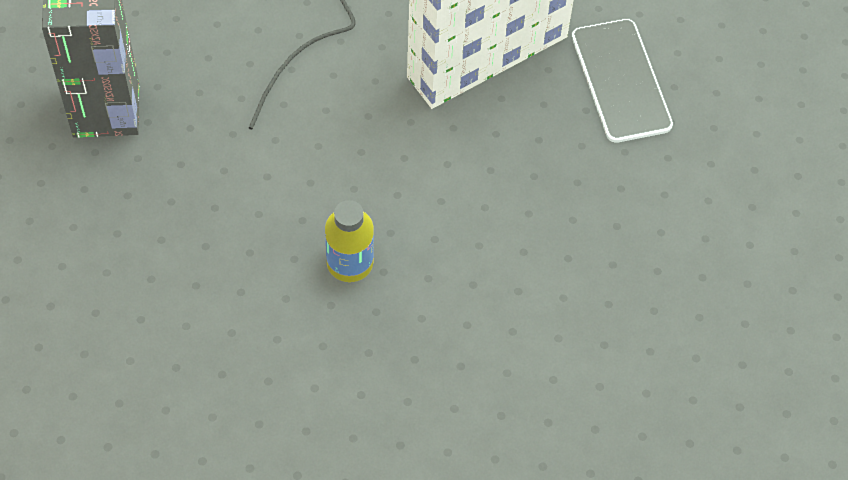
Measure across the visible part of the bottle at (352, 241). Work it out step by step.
Actual span ≈ 5.0 cm
Edge pixels: (325, 241), (373, 241)
Apparent span = 373 - 325 = 48 px
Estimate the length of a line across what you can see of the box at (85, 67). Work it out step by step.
Actual span ≈ 9.0 cm
Edge pixels: (55, 74), (133, 58)
Apparent span = √((133 - 55)² + (74 - 58)²) = 80 px
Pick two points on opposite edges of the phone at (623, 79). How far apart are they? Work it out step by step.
Actual span ≈ 7.8 cm
Edge pixels: (591, 91), (652, 69)
Apparent span = √((652 - 591)² + (91 - 69)²) = 65 px
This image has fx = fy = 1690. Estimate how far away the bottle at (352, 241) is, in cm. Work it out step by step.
Depth = focal length · actual span / apparent span = 1690 · 5.0 / 48 = 176.0 cm
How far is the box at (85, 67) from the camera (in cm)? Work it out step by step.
Depth = focal length · actual span / apparent span = 1690 · 9.0 / 80 = 190.1 cm
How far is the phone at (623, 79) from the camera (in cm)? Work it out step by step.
Depth = focal length · actual span / apparent span = 1690 · 7.8 / 65 = 202.8 cm
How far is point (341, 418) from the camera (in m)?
1.734
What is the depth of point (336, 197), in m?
1.862
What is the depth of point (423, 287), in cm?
181.0
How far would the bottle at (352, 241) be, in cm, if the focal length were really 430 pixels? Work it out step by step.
Depth = focal length · actual span / apparent span = 430 · 5.0 / 48 = 44.8 cm
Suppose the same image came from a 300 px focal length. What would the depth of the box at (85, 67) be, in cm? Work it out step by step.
Depth = focal length · actual span / apparent span = 300 · 9.0 / 80 = 33.8 cm
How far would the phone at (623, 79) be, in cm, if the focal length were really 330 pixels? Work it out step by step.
Depth = focal length · actual span / apparent span = 330 · 7.8 / 65 = 39.6 cm
